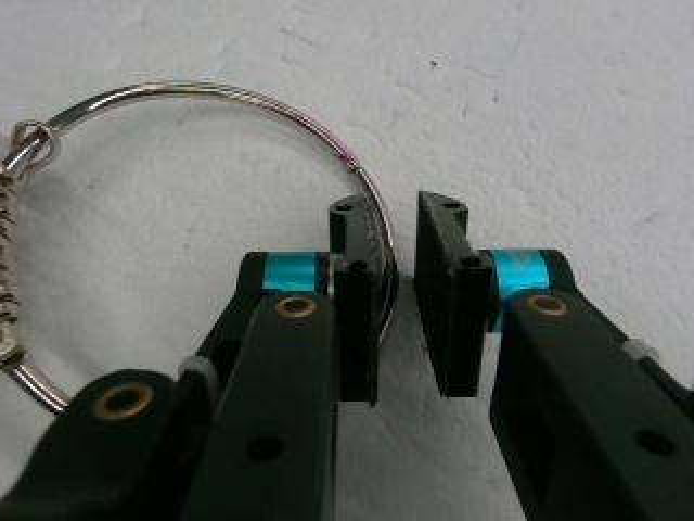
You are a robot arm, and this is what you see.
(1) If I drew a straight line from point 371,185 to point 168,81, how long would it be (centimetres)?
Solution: Roughly 6.6 centimetres
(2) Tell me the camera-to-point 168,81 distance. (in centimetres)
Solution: Roughly 13.2 centimetres
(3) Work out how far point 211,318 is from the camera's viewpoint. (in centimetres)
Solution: Roughly 10.4 centimetres
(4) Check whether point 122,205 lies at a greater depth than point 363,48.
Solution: No
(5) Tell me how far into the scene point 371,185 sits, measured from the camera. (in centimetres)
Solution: Roughly 11.6 centimetres
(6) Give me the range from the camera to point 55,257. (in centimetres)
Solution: Roughly 11.0 centimetres
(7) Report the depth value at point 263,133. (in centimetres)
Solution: Roughly 12.5 centimetres
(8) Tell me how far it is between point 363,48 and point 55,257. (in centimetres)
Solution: Roughly 9.9 centimetres
